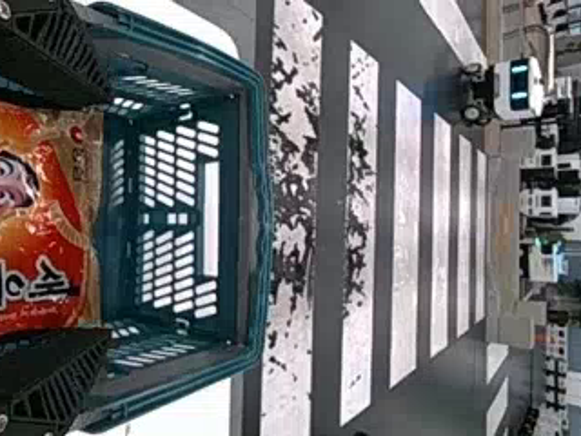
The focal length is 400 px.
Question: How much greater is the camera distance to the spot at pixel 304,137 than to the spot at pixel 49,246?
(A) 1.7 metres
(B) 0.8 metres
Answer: A

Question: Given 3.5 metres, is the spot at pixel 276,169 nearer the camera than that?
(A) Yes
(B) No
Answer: A

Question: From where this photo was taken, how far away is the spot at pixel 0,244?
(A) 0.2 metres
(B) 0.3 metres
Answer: A

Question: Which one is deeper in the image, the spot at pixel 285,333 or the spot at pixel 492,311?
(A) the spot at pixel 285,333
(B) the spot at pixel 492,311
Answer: B

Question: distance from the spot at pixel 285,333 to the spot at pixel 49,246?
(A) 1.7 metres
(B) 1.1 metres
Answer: A

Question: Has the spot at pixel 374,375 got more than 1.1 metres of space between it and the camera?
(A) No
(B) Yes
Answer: B

